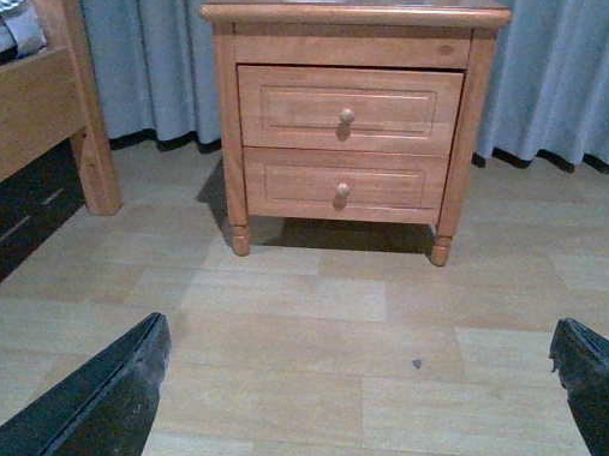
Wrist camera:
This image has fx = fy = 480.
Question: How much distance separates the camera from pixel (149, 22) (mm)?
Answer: approximately 1183 millimetres

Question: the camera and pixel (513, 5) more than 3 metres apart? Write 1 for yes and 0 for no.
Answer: 0

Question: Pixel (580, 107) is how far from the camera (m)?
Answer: approximately 1.250 metres

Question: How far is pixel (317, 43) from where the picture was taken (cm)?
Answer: approximately 76.2 centimetres

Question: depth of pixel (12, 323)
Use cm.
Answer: approximately 82.6 centimetres

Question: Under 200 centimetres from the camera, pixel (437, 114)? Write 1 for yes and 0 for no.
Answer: 1

